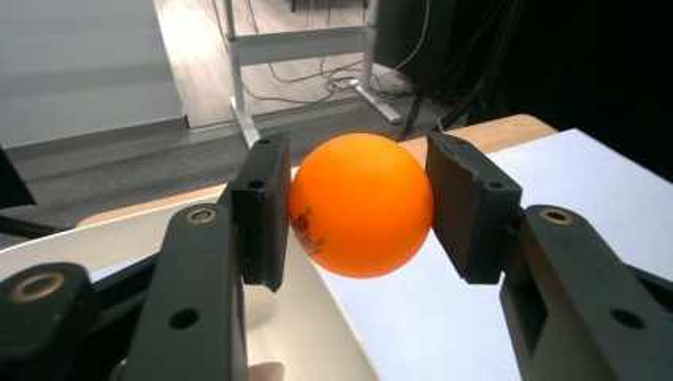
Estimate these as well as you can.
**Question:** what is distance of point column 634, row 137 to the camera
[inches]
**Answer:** 46.0 in from the camera.

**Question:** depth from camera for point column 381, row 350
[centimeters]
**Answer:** 30.4 cm from the camera.

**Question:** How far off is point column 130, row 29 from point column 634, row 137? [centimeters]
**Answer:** It's about 192.1 cm.

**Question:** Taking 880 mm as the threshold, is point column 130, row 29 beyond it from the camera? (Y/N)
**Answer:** Y

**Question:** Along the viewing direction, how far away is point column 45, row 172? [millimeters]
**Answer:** 1432 mm or so.

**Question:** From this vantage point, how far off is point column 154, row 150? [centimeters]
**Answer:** Its depth is about 160.1 cm.

